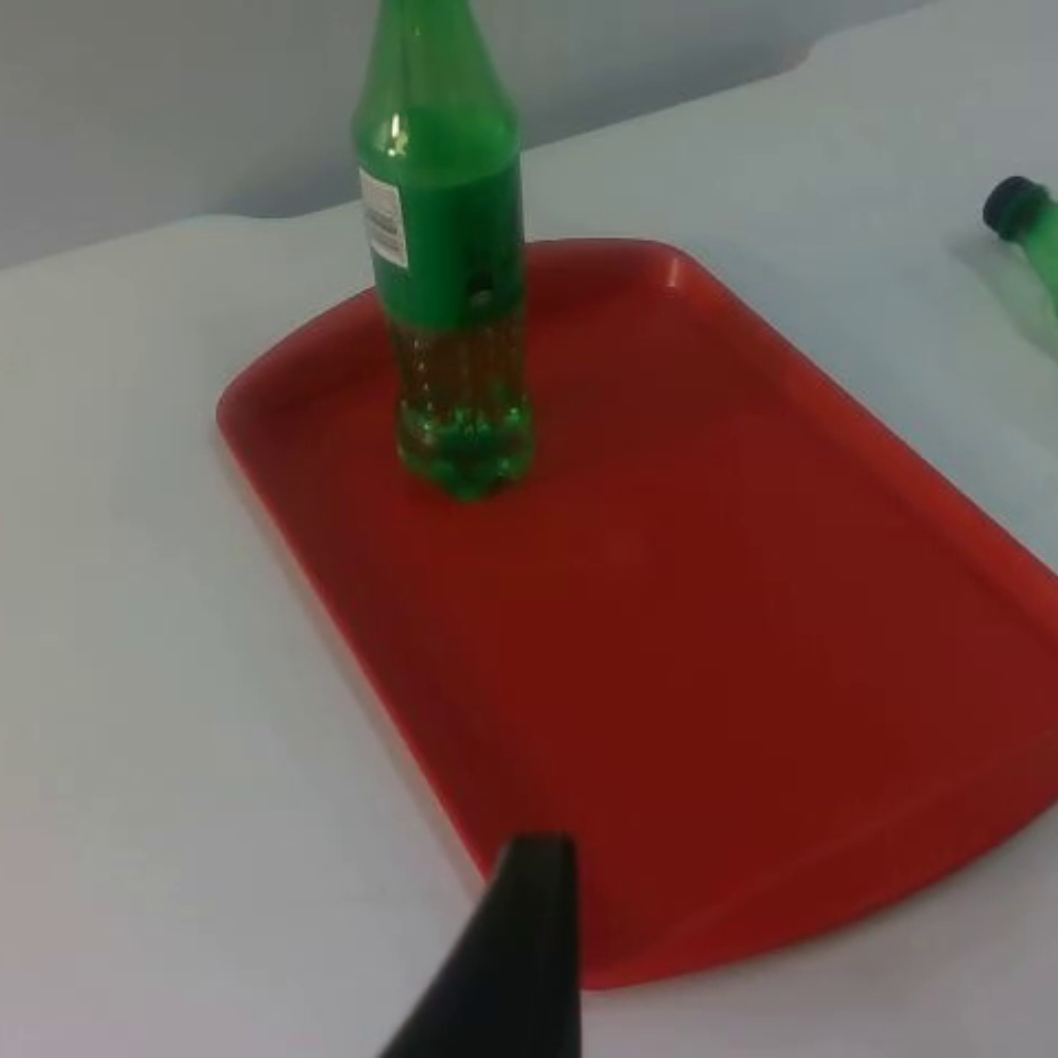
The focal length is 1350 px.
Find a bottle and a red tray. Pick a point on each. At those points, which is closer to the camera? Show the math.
Bottle: at (433, 122), depth ≈ 46.5 cm
Red tray: at (737, 651), depth ≈ 53.0 cm
Compare the depths: 46.5 < 53.0
Closer to the camera: bottle
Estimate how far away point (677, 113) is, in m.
0.837
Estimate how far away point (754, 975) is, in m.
0.437
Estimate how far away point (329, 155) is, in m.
0.773
